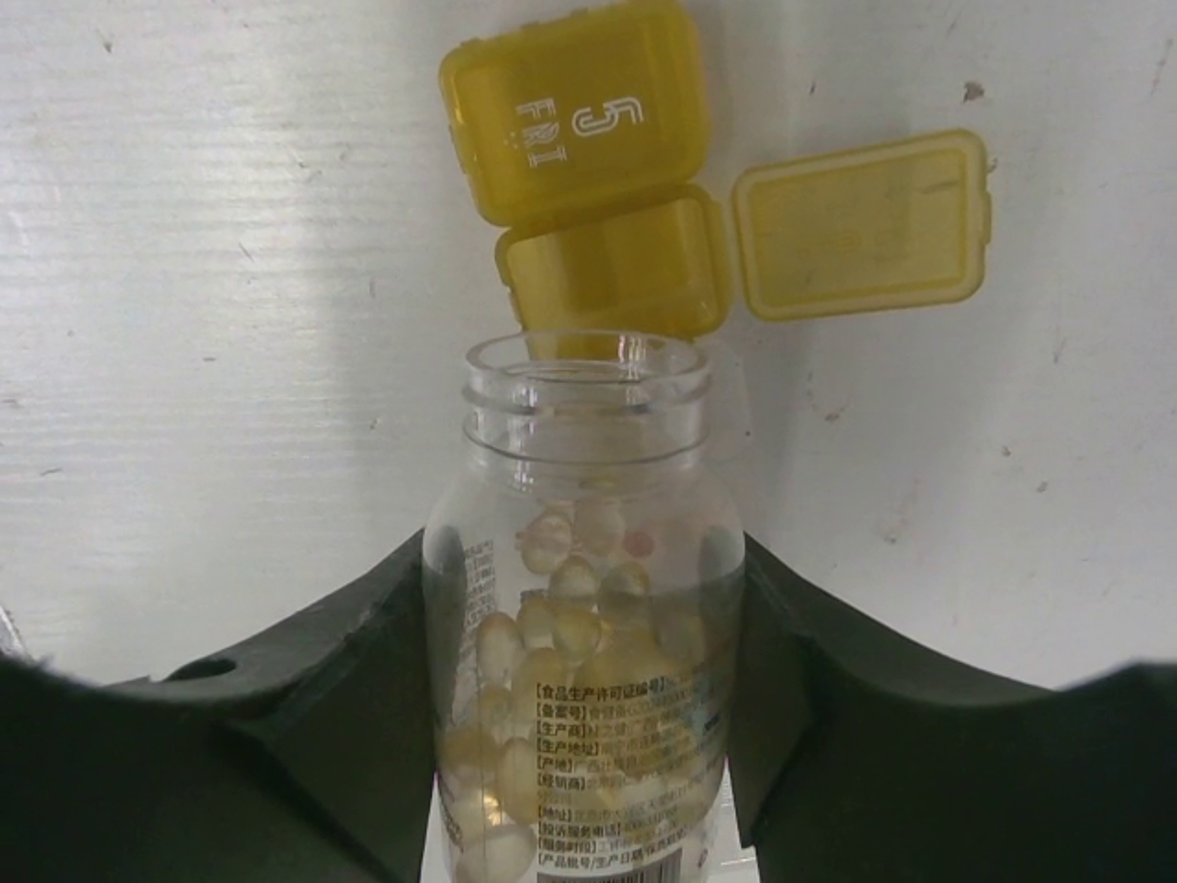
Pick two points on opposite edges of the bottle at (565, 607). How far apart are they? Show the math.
Actual size: about 4.8 cm
Edges: (425, 607), (738, 607)
Size in pixels = 738 - 425 = 313 px
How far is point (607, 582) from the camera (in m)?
0.096
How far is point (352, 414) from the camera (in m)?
0.164
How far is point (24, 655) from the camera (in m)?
0.194
